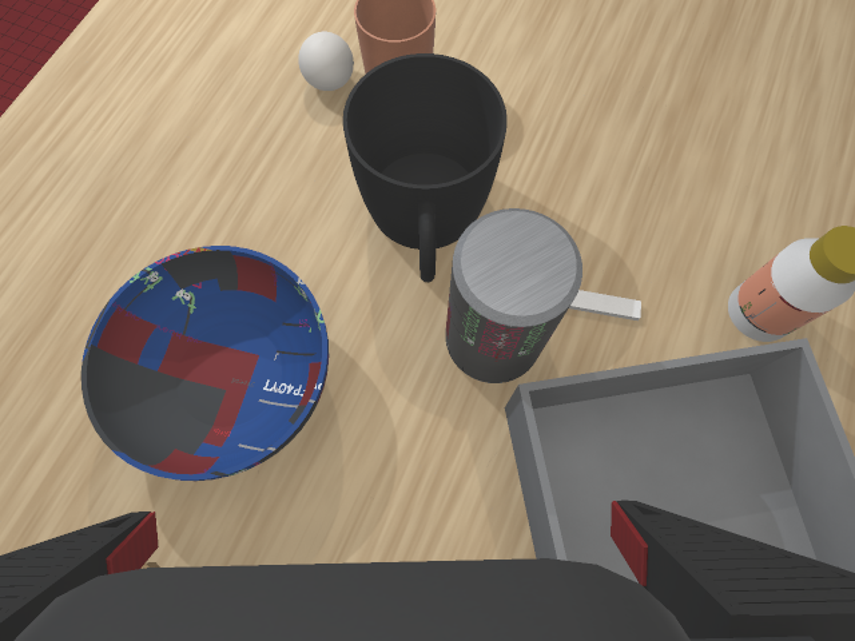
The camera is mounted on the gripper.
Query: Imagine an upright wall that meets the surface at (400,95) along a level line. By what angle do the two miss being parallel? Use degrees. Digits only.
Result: 2
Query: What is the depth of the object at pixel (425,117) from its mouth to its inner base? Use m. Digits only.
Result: 0.091
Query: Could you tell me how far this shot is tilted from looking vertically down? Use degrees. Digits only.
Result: 20
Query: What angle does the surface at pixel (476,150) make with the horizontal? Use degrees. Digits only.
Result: 83
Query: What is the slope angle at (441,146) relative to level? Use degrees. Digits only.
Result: 80
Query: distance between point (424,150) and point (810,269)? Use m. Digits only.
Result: 0.271
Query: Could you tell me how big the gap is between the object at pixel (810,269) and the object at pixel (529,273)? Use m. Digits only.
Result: 0.135
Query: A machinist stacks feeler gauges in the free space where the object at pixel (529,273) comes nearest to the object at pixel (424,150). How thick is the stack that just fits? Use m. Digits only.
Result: 0.015
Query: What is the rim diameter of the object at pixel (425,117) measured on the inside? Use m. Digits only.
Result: 0.095
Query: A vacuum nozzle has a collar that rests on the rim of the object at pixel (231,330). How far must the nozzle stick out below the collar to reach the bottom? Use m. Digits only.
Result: 0.046
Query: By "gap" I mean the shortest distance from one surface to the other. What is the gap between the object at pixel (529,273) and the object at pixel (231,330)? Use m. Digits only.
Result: 0.074
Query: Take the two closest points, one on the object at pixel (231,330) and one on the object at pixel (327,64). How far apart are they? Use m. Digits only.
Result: 0.162
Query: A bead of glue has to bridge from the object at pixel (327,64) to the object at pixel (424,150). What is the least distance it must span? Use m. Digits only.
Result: 0.068
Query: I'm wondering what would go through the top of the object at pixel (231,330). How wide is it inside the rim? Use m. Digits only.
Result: 0.139
